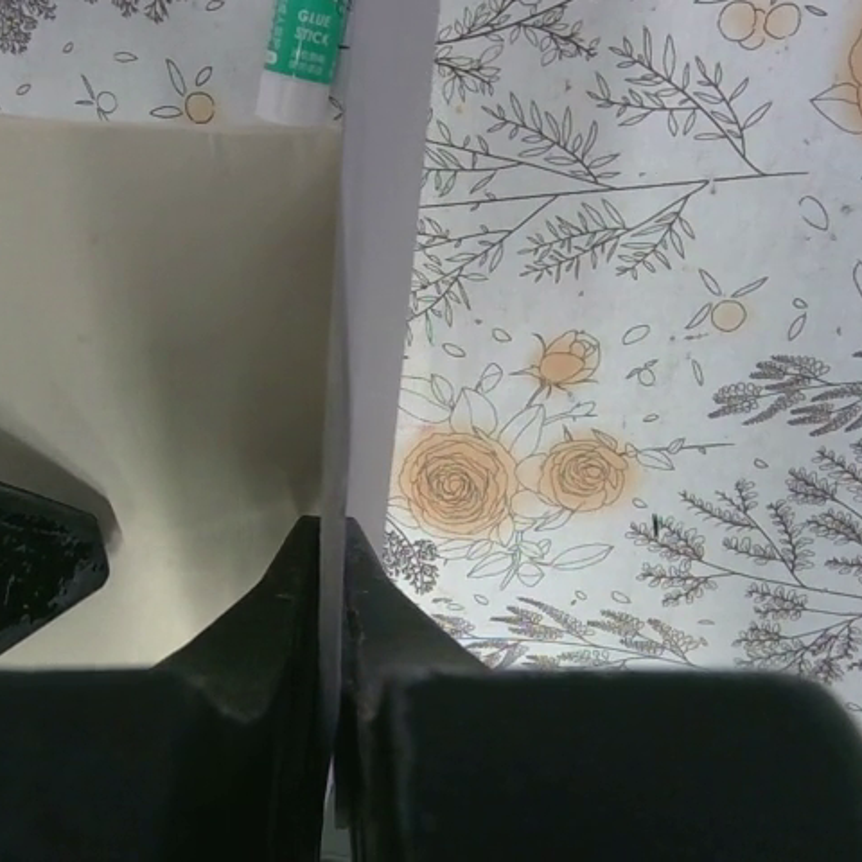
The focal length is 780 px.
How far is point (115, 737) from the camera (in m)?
0.032
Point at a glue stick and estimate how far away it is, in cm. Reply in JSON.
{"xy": [290, 88], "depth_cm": 22.2}
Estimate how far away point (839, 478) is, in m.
0.235
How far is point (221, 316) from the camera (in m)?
0.114
